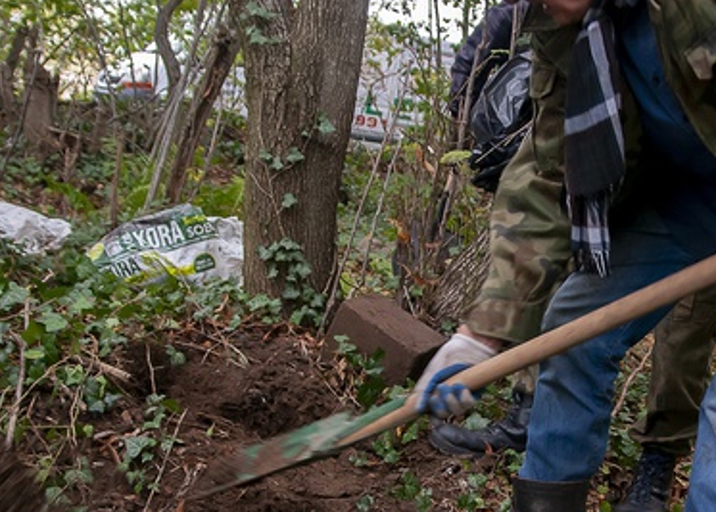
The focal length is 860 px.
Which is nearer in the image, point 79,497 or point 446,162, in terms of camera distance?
point 79,497

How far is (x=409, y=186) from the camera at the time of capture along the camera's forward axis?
4156mm

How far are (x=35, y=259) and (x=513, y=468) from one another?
230 cm

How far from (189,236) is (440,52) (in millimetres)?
1553

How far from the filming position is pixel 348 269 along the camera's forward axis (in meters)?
4.04

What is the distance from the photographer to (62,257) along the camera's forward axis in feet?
13.4

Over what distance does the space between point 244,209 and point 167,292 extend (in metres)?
0.47

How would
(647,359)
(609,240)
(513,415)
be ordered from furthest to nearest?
(647,359) → (513,415) → (609,240)

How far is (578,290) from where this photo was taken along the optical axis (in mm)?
2154

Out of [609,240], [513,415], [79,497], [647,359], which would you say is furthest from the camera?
[647,359]

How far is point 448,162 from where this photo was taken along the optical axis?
3.78 m

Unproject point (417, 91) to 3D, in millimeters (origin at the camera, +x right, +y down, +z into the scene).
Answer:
(304, -815, 4275)

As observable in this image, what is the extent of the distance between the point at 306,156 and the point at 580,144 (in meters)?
1.88

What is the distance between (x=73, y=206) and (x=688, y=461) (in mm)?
4303

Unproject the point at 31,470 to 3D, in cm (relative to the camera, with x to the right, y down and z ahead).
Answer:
(-83, 56, 234)

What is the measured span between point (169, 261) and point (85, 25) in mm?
5271

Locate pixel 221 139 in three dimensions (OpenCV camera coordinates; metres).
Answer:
(-1.45, -1.27, 9.71)

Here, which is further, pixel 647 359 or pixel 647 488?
pixel 647 359

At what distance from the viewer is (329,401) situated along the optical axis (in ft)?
10.5

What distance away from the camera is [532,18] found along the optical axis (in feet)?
6.86

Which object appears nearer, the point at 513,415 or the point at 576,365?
the point at 576,365

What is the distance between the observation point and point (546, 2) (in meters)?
1.85

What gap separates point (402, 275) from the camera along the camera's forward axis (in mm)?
4062
